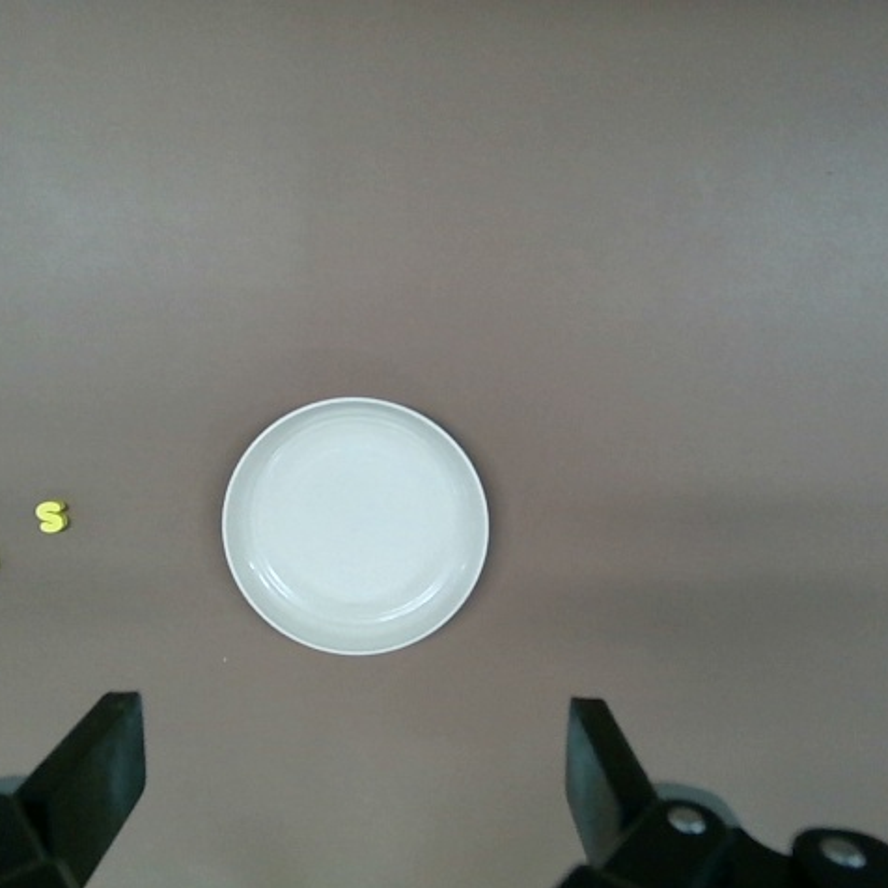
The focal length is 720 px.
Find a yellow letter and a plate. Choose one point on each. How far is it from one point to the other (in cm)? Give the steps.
Yellow letter: pixel (55, 521), depth ≈ 56.0 cm
Plate: pixel (357, 504), depth ≈ 55.3 cm
Offset in the image plane ≈ 23.7 cm
Depth offset = 56.0 - 55.3 = 0.7 cm
Distance = √(offset in the image plane² + depth offset²) = √(23.7² + 0.7²) = 23.7 cm
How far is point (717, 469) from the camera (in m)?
0.551
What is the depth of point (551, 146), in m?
0.515
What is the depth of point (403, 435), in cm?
54.1
